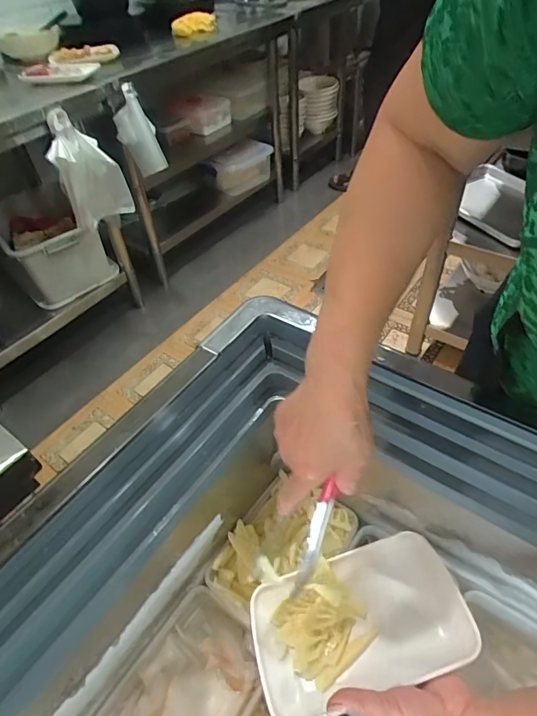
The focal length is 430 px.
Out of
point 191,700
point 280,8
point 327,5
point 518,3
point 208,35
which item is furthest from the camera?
point 327,5

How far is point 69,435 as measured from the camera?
126.2cm

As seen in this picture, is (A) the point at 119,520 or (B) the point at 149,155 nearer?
(A) the point at 119,520

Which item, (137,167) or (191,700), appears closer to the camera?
(191,700)

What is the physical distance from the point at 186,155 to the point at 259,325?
4.162 feet

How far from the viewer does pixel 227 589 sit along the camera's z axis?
0.51m

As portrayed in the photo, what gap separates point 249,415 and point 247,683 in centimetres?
29.0

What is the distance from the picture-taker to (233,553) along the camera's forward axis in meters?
0.53

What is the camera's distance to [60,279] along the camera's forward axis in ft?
4.54

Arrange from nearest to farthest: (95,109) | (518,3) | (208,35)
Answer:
(518,3) → (95,109) → (208,35)

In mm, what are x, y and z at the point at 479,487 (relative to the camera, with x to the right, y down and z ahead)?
(198, 121, 403)

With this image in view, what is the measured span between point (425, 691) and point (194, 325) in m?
1.28

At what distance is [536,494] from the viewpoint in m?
0.38

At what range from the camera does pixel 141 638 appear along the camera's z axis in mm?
454

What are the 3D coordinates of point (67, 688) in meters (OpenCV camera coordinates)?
(-0.179, 0.295, 0.383)

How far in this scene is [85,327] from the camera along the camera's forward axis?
147.3 centimetres

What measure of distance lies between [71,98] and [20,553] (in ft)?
3.70

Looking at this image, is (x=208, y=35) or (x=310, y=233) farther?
(x=310, y=233)

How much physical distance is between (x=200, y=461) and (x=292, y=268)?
135.5cm

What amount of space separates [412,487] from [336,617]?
155 mm

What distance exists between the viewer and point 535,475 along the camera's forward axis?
379 millimetres

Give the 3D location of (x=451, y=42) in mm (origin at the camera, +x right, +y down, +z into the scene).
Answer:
(99, -171, 233)

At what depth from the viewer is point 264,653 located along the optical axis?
1.441 ft
